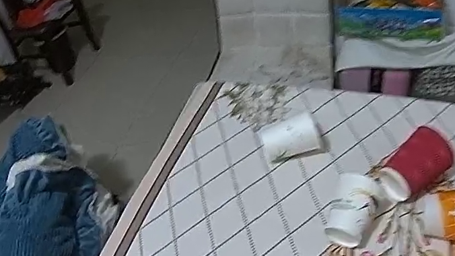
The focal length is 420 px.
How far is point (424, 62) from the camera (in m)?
1.223
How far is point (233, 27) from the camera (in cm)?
139.4
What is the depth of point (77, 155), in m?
1.207
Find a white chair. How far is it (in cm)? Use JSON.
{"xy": [272, 3], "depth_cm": 131.4}
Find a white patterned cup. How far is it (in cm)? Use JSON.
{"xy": [353, 208], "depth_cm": 58.0}
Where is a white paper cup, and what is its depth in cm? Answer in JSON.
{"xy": [291, 135], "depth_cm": 68.4}
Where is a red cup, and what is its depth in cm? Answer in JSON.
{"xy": [419, 159], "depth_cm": 61.6}
